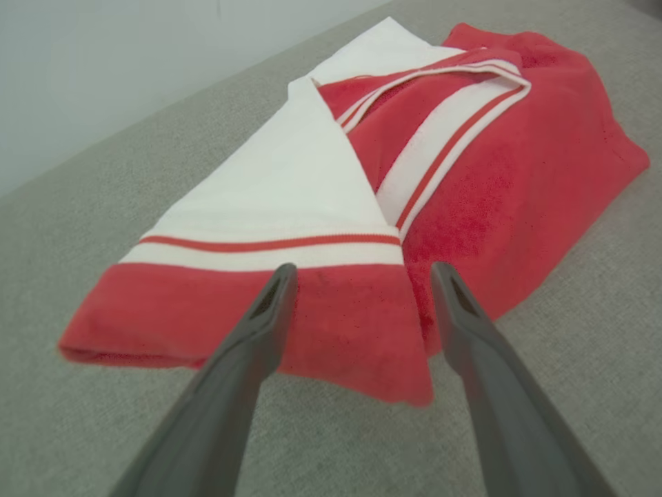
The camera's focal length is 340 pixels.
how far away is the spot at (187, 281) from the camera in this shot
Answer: The spot at (187, 281) sits about 115 millimetres away.
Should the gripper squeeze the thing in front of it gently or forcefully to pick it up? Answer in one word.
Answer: Gently
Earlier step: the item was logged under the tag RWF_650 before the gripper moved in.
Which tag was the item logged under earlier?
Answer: RWF_650
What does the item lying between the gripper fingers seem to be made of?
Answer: Soft cloth
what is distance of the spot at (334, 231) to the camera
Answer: Looks like 125 millimetres.
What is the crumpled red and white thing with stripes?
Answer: A piece of fabric, possibly clothing
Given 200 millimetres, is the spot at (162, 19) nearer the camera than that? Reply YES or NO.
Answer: NO
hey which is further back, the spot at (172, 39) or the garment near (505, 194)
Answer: Probably the spot at (172, 39).
